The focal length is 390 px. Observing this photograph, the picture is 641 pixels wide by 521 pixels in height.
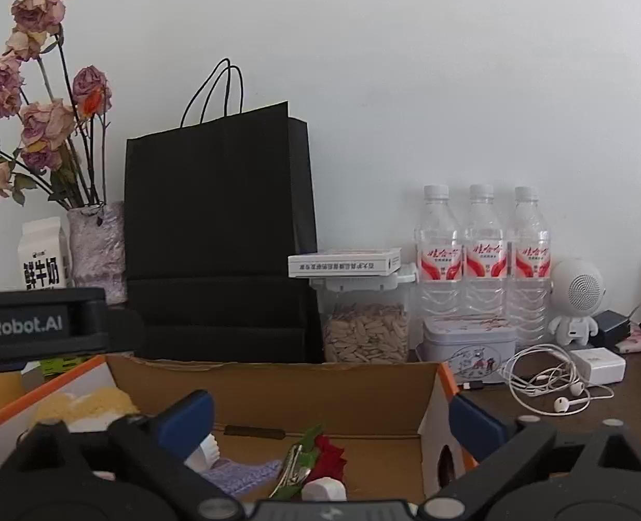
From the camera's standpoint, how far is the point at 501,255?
0.46 metres

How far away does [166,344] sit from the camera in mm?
489

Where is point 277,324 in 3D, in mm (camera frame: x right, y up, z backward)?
(-51, -75, -453)

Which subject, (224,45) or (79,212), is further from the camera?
(224,45)

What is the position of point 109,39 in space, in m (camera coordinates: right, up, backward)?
(-0.411, 0.447, -0.584)

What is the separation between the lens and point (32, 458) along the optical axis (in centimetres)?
5.9

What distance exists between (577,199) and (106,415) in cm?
61.4

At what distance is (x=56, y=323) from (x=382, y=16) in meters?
0.59

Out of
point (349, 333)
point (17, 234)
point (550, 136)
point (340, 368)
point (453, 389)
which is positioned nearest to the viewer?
point (453, 389)

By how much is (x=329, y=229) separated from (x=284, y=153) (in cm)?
15.3

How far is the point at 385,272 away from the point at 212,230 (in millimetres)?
223

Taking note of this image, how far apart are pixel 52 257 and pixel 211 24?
0.45 meters

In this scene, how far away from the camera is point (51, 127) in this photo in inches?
15.74

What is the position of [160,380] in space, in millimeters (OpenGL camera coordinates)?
(-154, -110, -333)

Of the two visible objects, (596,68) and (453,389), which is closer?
(453,389)

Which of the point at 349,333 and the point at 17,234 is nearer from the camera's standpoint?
the point at 349,333

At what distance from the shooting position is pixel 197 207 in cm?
46.5

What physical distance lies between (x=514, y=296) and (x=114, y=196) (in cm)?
65.2

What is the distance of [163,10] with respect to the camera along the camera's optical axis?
560 mm

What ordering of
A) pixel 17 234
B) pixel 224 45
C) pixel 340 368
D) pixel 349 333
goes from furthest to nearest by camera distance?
pixel 17 234 > pixel 224 45 > pixel 349 333 > pixel 340 368

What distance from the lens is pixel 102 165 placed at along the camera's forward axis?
54.5 cm

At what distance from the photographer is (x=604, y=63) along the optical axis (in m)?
0.44

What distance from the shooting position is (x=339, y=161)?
535mm
